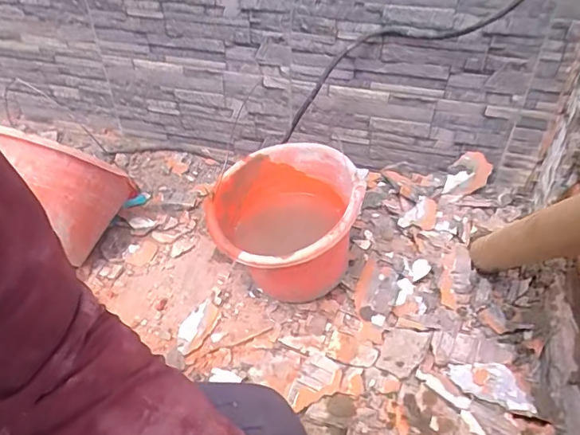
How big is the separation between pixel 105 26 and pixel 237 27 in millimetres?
277

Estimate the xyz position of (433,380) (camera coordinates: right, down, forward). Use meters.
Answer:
(0.194, 0.221, 0.661)

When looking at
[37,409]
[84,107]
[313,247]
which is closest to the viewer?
[37,409]

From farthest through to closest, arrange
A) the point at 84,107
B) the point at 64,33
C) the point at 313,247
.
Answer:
the point at 84,107, the point at 64,33, the point at 313,247

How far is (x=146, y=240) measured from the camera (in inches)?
34.41

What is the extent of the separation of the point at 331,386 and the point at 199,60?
24.91 inches

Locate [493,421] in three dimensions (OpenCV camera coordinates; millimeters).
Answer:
(254, 254, 609)

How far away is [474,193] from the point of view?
88.3 centimetres

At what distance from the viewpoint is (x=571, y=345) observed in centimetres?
62.3

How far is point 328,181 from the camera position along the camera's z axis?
2.588 ft

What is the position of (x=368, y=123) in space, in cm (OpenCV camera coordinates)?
(14.4, -17.3, 89.6)

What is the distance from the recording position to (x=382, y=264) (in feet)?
2.67

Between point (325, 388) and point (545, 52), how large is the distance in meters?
0.59

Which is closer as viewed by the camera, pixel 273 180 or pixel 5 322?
pixel 5 322

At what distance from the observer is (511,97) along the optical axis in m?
0.80

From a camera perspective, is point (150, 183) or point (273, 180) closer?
point (273, 180)

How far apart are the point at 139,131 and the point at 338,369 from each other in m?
0.70

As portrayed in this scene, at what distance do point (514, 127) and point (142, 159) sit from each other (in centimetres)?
74.5

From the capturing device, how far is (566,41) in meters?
0.72

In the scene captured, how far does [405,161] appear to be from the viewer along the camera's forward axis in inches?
36.52

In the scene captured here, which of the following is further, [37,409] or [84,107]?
[84,107]

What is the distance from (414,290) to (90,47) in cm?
77.9

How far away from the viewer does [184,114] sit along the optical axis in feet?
3.35
